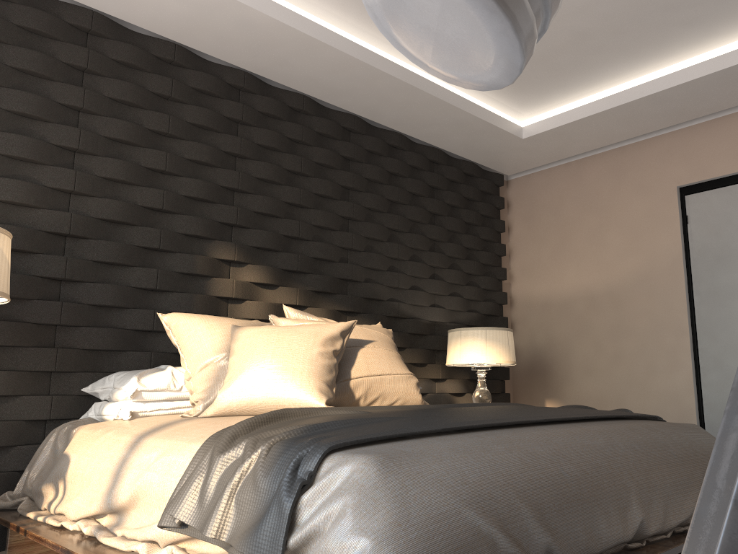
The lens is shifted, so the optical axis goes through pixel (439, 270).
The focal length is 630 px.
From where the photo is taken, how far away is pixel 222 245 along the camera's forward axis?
3345 millimetres

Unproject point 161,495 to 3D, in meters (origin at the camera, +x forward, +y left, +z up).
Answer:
(1.80, 0.79, -0.64)

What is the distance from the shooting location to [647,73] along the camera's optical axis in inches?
159

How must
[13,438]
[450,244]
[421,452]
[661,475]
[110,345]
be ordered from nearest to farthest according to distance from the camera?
1. [421,452]
2. [661,475]
3. [13,438]
4. [110,345]
5. [450,244]

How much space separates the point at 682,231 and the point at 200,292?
123 inches

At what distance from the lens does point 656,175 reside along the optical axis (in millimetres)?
4512

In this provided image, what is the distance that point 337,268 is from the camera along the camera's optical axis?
12.8 ft

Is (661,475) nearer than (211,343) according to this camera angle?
Yes

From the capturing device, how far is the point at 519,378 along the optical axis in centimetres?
512

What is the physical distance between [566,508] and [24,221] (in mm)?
2520

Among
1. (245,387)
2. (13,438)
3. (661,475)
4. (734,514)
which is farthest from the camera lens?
(13,438)

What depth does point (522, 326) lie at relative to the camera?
5.16 meters

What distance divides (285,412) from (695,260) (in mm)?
3327

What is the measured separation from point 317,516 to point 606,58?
133 inches

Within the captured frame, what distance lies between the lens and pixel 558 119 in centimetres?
439

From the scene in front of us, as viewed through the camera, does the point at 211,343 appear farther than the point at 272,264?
No

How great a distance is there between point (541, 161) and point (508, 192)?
0.50 m

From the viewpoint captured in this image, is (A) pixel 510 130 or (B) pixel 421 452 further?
(A) pixel 510 130

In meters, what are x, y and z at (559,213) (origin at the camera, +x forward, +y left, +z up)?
(5.05, -0.96, 0.45)

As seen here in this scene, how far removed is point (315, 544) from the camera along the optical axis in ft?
4.26

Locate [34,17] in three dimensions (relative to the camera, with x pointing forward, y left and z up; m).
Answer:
(2.82, 1.80, 1.12)

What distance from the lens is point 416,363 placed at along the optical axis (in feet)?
14.0

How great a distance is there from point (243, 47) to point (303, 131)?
622 mm
